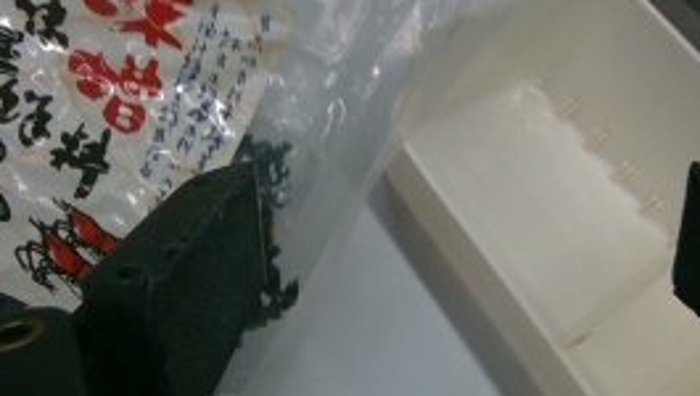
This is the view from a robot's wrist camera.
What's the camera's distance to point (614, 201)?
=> ~0.317m
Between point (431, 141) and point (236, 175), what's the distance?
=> ~0.235m
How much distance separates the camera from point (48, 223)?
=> ~0.188m
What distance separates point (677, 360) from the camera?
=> ~0.280m
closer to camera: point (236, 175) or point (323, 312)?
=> point (236, 175)
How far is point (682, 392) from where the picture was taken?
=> ~0.273m
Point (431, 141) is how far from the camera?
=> ~0.316m
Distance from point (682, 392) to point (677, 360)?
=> ~0.015m
